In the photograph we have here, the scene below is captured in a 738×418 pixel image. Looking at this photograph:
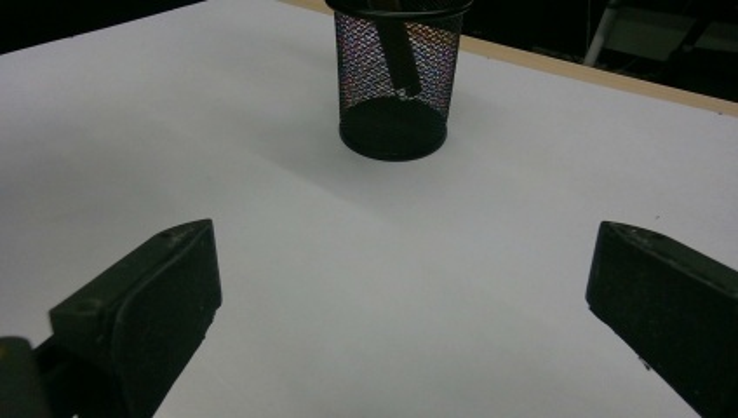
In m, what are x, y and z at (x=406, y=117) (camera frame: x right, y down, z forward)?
(0.026, -0.060, 0.248)

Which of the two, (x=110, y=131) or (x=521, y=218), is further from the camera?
(x=110, y=131)

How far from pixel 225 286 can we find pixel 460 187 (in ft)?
0.510

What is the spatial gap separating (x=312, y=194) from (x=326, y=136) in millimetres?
66

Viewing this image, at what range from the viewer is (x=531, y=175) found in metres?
0.259

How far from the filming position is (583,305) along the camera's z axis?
18.6cm

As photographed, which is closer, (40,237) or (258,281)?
(258,281)

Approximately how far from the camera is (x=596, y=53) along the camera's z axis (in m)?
1.395

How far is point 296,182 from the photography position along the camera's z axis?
253 millimetres

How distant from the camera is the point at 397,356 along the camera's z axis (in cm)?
16.9

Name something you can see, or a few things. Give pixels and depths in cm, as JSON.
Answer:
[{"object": "cup", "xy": [397, 82], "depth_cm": 22.9}]

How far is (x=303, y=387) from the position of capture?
159 millimetres

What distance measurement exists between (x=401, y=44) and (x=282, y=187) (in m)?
0.115

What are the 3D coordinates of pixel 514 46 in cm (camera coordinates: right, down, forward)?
(63.2, -70.2, 161.5)

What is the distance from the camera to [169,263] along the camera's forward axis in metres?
0.067

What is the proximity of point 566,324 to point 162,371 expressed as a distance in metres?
0.176

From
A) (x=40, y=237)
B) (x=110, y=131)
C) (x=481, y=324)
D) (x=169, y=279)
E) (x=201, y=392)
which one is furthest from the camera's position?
(x=110, y=131)

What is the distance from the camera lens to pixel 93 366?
0.052 m
